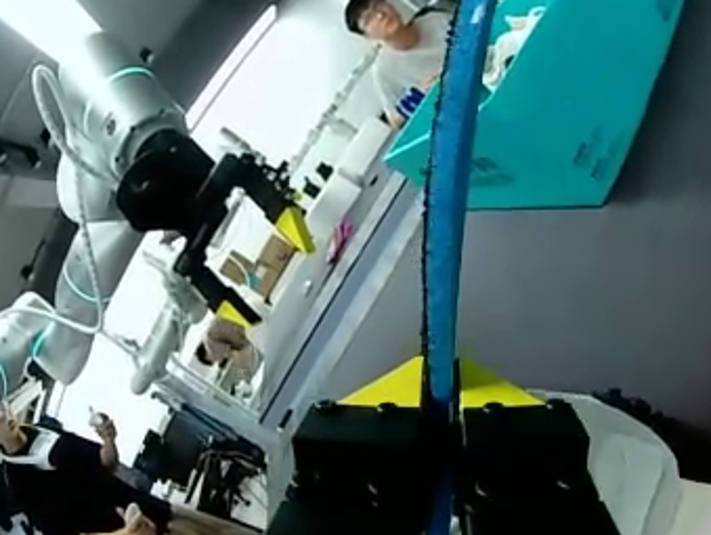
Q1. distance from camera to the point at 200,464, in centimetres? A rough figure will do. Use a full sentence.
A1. The estimated depth of the point at 200,464 from the camera is 208 centimetres.

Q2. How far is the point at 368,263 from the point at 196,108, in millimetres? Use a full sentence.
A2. The actual distance between the point at 368,263 and the point at 196,108 is close to 4009 millimetres.

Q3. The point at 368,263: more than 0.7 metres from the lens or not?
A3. Yes.

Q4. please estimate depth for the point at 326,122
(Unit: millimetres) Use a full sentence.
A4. The z-distance from the camera to the point at 326,122 is 3972 millimetres.

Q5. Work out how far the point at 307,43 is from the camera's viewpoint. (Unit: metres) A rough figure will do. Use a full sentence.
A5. Looking through the camera, the point at 307,43 is about 4.44 metres away.

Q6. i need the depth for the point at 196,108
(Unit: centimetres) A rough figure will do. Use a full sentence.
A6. The camera sees the point at 196,108 at a depth of 441 centimetres.

